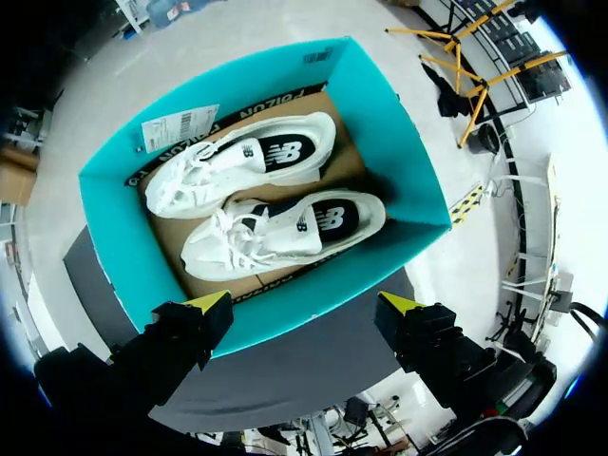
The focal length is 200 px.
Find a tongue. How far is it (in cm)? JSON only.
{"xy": [294, 237], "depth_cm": 21.7}
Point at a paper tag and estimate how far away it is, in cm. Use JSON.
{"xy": [172, 128], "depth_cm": 20.5}
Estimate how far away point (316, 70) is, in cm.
23.4
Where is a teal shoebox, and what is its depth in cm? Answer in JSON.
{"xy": [258, 81], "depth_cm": 21.1}
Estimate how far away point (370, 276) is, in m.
0.201
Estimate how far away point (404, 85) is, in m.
1.144
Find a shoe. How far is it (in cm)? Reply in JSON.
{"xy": [279, 151], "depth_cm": 26.9}
